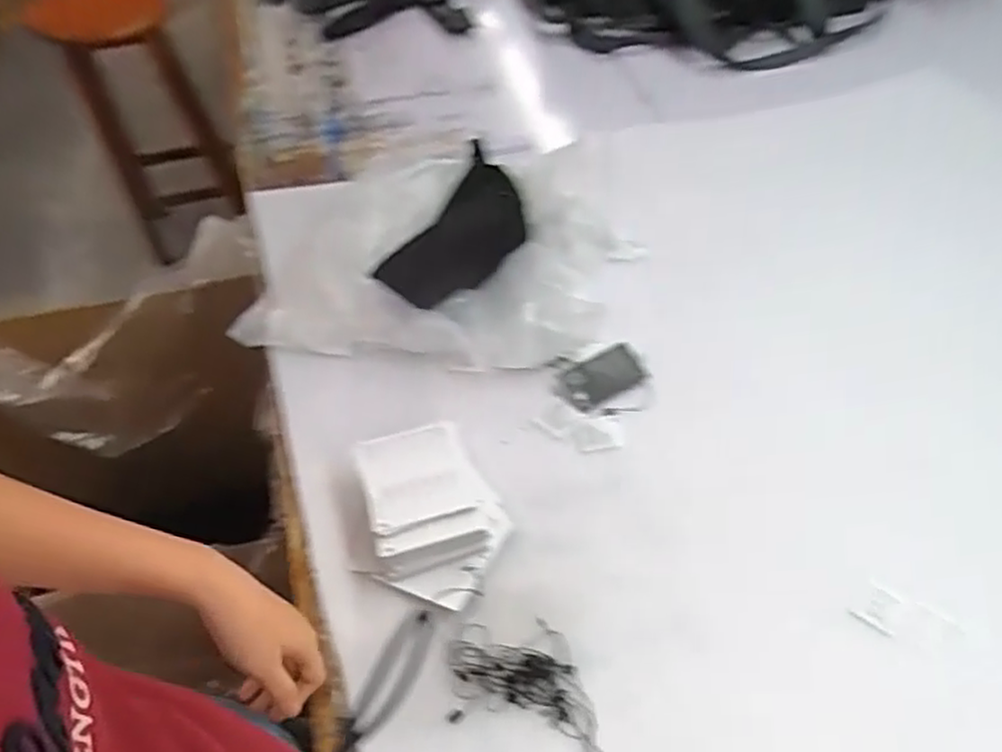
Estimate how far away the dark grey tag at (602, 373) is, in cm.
75.7
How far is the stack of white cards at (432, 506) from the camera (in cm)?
63.4
